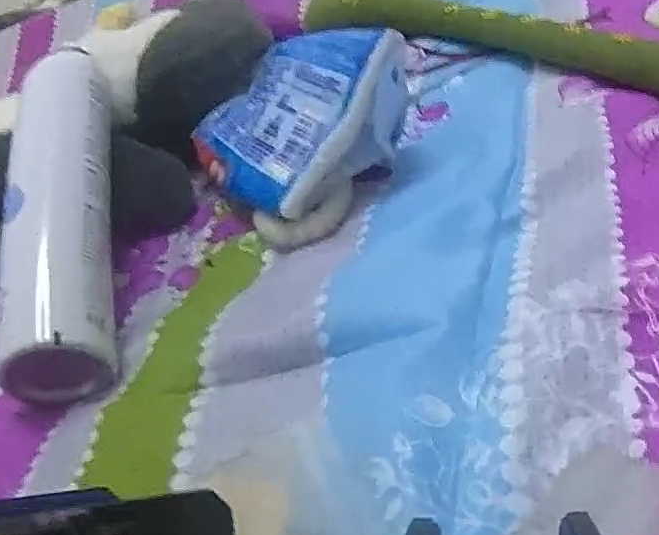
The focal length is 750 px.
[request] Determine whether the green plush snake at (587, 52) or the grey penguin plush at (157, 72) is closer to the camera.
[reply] the green plush snake
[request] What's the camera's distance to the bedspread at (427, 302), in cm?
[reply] 27.0 cm
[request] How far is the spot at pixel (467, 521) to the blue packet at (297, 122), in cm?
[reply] 24.3 cm
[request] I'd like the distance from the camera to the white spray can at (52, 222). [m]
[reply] 0.346 m
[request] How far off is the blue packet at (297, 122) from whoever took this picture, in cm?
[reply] 37.9 cm
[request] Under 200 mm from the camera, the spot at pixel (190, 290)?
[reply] no
